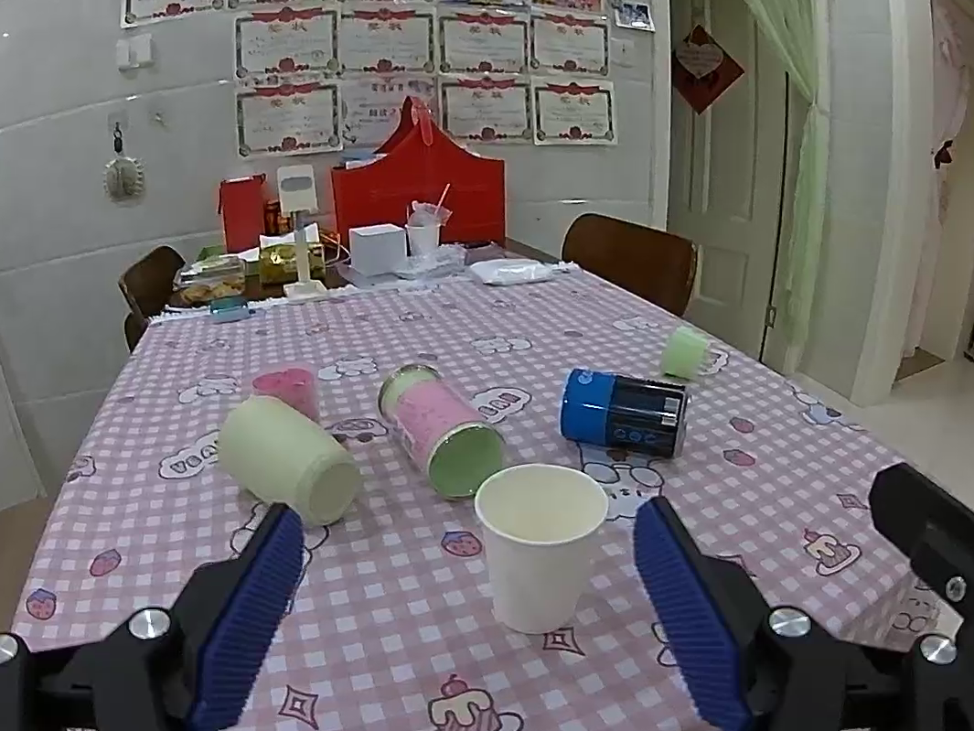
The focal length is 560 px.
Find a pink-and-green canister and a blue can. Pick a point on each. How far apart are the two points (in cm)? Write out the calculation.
Pink-and-green canister: at (441, 428), depth ≈ 42.3 cm
Blue can: at (624, 409), depth ≈ 47.1 cm
Difference across the image ≈ 15.5 cm
Depth difference = 47.1 - 42.3 = 4.8 cm
Distance = √(difference across the image² + depth difference²) = √(15.5² + 4.8²) = 16.2 cm
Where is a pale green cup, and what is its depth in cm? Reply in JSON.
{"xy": [290, 458], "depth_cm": 38.5}
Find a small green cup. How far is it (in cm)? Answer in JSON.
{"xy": [686, 351], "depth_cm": 60.5}
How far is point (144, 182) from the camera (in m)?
1.221
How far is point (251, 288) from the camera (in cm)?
102.6
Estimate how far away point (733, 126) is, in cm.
215.7
